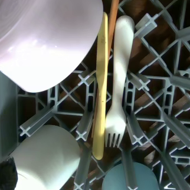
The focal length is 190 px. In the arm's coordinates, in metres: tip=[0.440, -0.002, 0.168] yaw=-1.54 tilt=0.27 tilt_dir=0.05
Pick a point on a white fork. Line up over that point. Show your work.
White fork: pixel (118, 91)
Going straight down, the gripper lands at: (106, 108)
Gap right in the picture ≈ 0.015 m
Gap up in the picture ≈ 0.018 m
Picture right, in the arm's axes = (cos(yaw), sin(yaw)) = (cos(-1.54), sin(-1.54)) = (0.031, -1.000)
Picture up, in the arm's axes = (-sin(yaw), cos(yaw)) = (1.000, 0.031)
Move = gap right · picture right + gap up · picture up = 0.015 · (0.031, -1.000) + 0.018 · (1.000, 0.031) = (0.018, -0.014) m
Goal = tip + move = (0.440, -0.002) + (0.018, -0.014) = (0.458, -0.016) m
Length of the move = √(0.018² + (-0.014)²) = 0.023 m
Lined up already (within 0.02 m)? 0.023 ≥ 0.02, so no
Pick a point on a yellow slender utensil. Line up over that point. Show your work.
Yellow slender utensil: pixel (101, 86)
Going straight down, the gripper lands at: (106, 108)
Gap right in the picture ≈ -0.005 m
Gap up in the picture ≈ 0.026 m
Picture right, in the arm's axes = (cos(yaw), sin(yaw)) = (cos(-1.54), sin(-1.54)) = (0.031, -1.000)
Picture up, in the arm's axes = (-sin(yaw), cos(yaw)) = (1.000, 0.031)
Move = gap right · picture right + gap up · picture up = -0.005 · (0.031, -1.000) + 0.026 · (1.000, 0.031) = (0.026, 0.006) m
Goal = tip + move = (0.440, -0.002) + (0.026, 0.006) = (0.466, 0.004) m
Length of the move = √(0.026² + 0.006²) = 0.027 m
Lined up already (within 0.02 m)? 0.027 ≥ 0.02, so no
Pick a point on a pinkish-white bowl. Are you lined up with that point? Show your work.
Pinkish-white bowl: pixel (42, 41)
Going straight down, the gripper lands at: (106, 108)
Gap right in the picture ≈ -0.046 m
Gap up in the picture ≈ 0.066 m
Picture right, in the arm's axes = (cos(yaw), sin(yaw)) = (cos(-1.54), sin(-1.54)) = (0.031, -1.000)
Picture up, in the arm's axes = (-sin(yaw), cos(yaw)) = (1.000, 0.031)
Move = gap right · picture right + gap up · picture up = -0.046 · (0.031, -1.000) + 0.066 · (1.000, 0.031) = (0.065, 0.048) m
Goal = tip + move = (0.440, -0.002) + (0.065, 0.048) = (0.505, 0.046) m
Length of the move = √(0.065² + 0.048²) = 0.081 m
Lined up (within 0.02 m)? 0.081 ≥ 0.02, so no
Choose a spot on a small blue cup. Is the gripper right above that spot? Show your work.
Small blue cup: pixel (115, 187)
Going straight down, the gripper lands at: (106, 108)
Gap right in the picture ≈ 0.012 m
Gap up in the picture ≈ -0.092 m
Picture right, in the arm's axes = (cos(yaw), sin(yaw)) = (cos(-1.54), sin(-1.54)) = (0.031, -1.000)
Picture up, in the arm's axes = (-sin(yaw), cos(yaw)) = (1.000, 0.031)
Move = gap right · picture right + gap up · picture up = 0.012 · (0.031, -1.000) + (-0.092) · (1.000, 0.031) = (-0.092, -0.015) m
Goal = tip + move = (0.440, -0.002) + (-0.092, -0.015) = (0.348, -0.017) m
Length of the move = √((-0.092)² + (-0.015)²) = 0.093 m
Lined up (within 0.02 m)? 0.093 ≥ 0.02, so no
